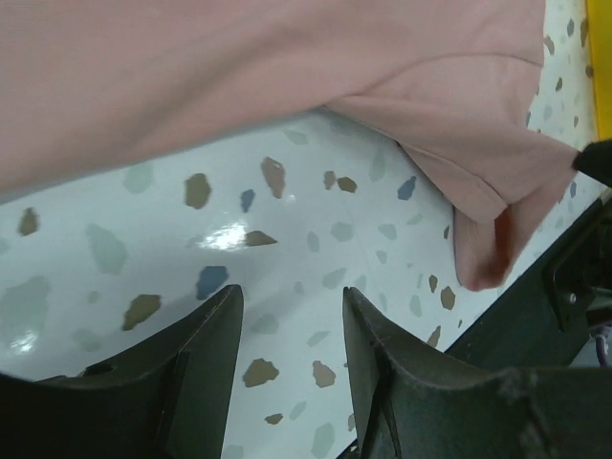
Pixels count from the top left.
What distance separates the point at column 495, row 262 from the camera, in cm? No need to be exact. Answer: 28 centimetres
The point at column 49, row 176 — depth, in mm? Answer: 138 millimetres
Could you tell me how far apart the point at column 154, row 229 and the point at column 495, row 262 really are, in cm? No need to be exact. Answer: 24 centimetres
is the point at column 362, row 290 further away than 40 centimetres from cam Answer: No
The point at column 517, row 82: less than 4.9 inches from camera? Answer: No
